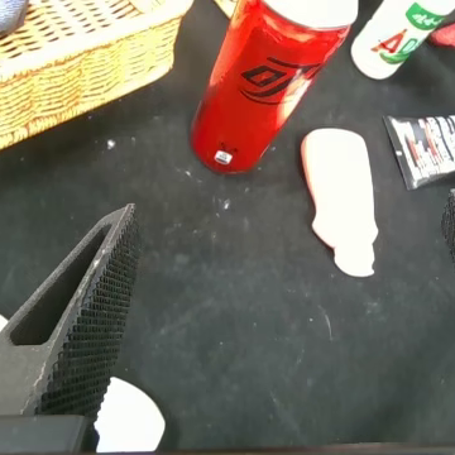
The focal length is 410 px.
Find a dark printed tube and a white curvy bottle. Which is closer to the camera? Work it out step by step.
Dark printed tube: pixel (441, 144), depth ~ 37.7 cm
White curvy bottle: pixel (333, 149), depth ~ 31.8 cm
Compare the depths: 31.8 < 37.7
Answer: white curvy bottle
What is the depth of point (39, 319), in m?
0.078
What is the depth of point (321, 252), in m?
0.309
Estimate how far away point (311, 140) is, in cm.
31.7
